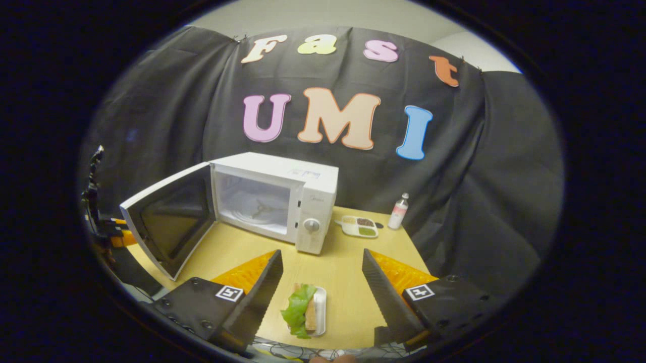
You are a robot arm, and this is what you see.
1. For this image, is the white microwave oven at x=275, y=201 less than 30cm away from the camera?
no
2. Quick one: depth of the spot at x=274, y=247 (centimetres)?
46.9cm
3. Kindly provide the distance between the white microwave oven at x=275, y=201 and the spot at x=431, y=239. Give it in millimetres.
937mm
